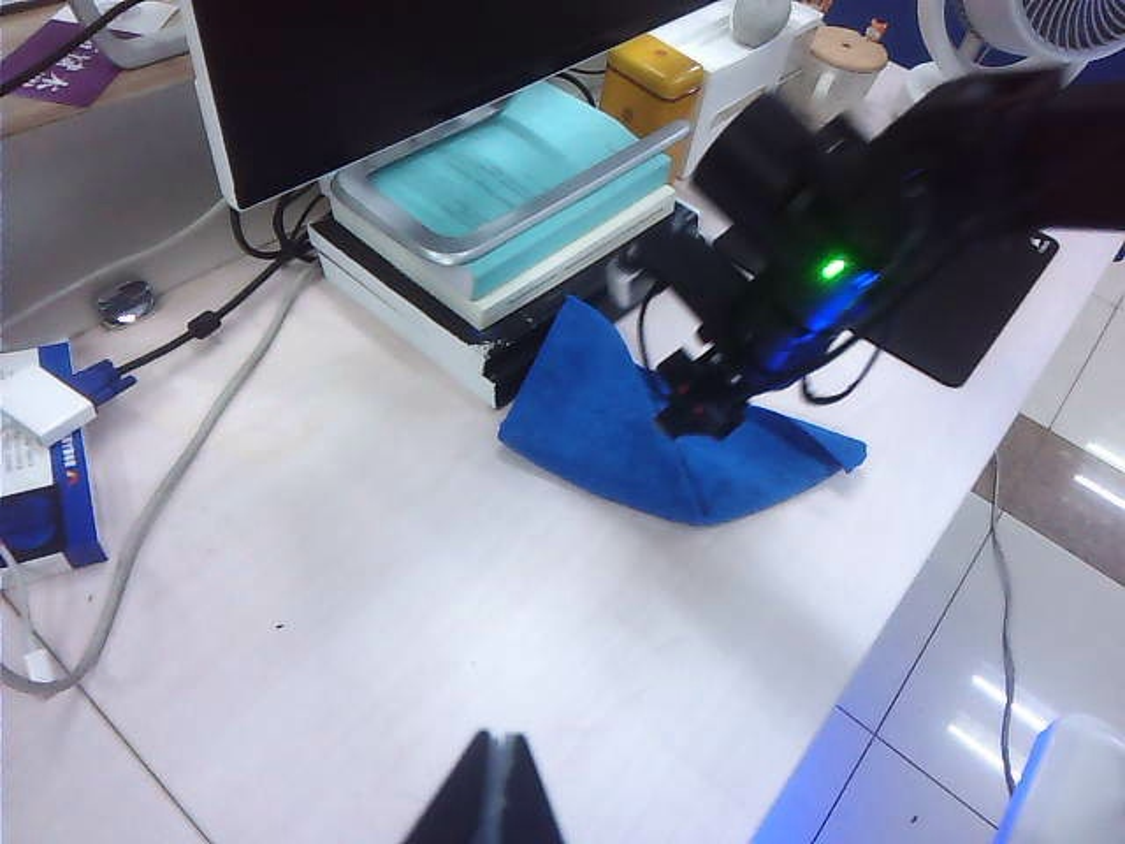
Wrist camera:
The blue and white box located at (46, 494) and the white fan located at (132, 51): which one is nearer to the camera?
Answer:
The blue and white box
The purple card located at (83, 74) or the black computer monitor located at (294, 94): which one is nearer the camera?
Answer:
The black computer monitor
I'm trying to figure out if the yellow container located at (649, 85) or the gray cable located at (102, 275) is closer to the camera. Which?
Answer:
The gray cable
